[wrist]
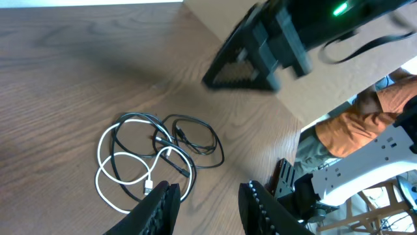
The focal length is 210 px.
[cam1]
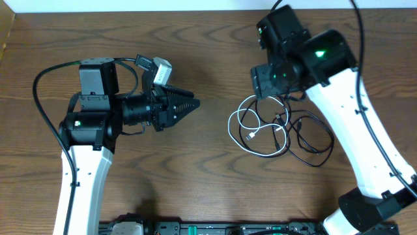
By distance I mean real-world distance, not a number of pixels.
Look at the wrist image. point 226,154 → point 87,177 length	337 mm
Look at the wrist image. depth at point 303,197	454 mm
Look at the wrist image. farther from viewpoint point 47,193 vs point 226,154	point 226,154
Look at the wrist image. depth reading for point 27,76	390 mm
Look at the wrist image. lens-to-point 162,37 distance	723 mm
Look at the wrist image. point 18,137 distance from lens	330 mm
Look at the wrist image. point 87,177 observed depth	354 mm
